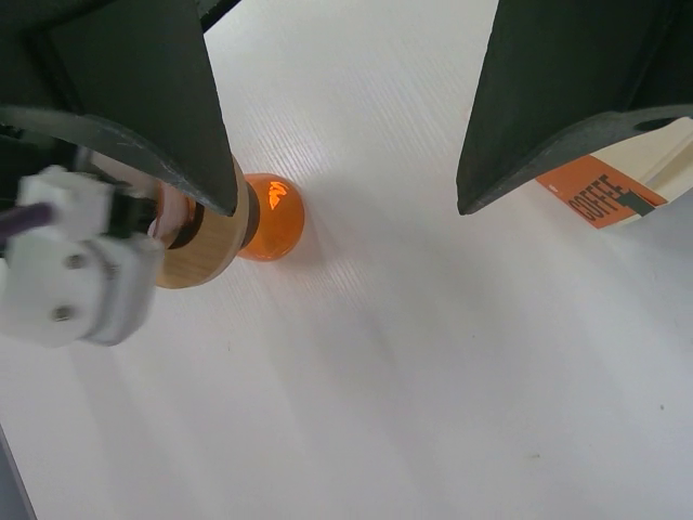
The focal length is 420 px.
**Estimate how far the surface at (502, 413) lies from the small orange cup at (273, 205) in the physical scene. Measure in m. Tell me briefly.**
Somewhere around 0.278 m.

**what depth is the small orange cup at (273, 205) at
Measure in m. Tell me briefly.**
The camera is 0.397 m from the small orange cup at (273, 205).

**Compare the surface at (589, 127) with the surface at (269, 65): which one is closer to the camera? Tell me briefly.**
Should be the surface at (589, 127).

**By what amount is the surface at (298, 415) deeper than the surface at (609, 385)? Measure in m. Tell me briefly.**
It's 0.098 m deeper.

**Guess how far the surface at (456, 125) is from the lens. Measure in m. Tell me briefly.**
About 0.372 m.

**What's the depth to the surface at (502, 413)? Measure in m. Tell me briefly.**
Depth: 0.368 m.

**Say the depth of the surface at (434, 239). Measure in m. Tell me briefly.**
Close to 0.383 m.

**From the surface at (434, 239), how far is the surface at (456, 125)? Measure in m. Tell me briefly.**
About 0.103 m apart.

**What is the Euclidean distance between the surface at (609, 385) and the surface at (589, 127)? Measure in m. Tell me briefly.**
approx 0.340 m

